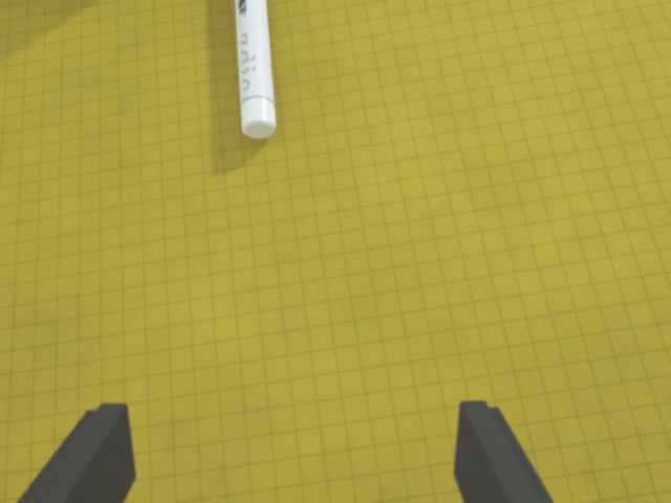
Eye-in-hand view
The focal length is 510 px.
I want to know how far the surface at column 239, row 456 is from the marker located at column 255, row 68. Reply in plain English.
Approximately 15 cm.

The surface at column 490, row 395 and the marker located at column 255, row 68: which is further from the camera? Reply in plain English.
Looks like the marker located at column 255, row 68.

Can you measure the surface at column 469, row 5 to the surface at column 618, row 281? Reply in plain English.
roughly 13 cm

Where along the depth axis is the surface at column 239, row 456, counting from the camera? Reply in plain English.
18 cm, roughly.

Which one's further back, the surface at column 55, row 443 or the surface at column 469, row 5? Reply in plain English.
The surface at column 469, row 5 is further away.

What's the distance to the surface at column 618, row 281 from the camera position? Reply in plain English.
19 cm from the camera.

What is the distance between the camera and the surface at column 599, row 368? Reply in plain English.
Somewhere near 18 cm.

